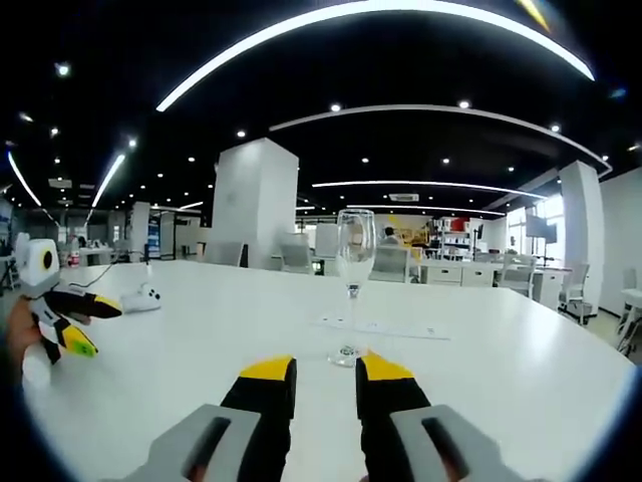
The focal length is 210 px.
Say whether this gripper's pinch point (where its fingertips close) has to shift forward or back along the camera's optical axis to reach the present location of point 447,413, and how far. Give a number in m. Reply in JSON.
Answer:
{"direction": "back", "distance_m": 0.077}

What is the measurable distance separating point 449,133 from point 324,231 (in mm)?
2676

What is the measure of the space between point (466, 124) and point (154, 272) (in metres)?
4.02

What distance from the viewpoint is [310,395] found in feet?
0.71

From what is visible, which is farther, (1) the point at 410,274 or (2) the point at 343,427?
(1) the point at 410,274

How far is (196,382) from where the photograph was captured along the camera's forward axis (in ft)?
0.67

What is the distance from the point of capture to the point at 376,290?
80.0cm

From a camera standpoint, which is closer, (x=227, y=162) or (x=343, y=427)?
(x=343, y=427)

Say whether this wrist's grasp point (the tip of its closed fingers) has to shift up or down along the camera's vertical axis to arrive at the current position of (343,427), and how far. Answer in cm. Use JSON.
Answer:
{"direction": "down", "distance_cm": 12.0}

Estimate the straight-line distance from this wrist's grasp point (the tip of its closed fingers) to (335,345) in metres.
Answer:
0.25

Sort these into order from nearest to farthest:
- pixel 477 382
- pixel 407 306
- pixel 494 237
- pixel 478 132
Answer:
pixel 477 382, pixel 407 306, pixel 478 132, pixel 494 237

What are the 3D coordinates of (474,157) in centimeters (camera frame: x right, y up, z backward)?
(296.6, 189.4, -303.9)

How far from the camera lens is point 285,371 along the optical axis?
0.08 metres

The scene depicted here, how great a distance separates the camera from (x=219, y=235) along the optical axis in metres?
2.89

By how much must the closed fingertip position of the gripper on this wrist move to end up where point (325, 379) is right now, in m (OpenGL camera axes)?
(-0.008, -0.115, -0.126)

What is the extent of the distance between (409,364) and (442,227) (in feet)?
18.60

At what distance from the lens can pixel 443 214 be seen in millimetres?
5074

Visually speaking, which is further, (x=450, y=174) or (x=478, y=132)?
(x=450, y=174)

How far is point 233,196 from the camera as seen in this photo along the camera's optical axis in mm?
2778

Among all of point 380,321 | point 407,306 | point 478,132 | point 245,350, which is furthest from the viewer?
point 478,132

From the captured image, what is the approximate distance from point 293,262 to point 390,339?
2380 mm

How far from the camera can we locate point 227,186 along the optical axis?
2.81 m

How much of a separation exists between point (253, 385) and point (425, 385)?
25.5cm

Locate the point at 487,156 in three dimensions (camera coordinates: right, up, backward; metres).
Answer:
(3.161, 1.889, -2.852)

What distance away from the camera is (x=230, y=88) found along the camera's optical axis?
1871 millimetres

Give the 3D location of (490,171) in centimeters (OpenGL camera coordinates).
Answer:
(369.4, 183.4, -334.7)

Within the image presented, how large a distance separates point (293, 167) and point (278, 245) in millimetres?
1341
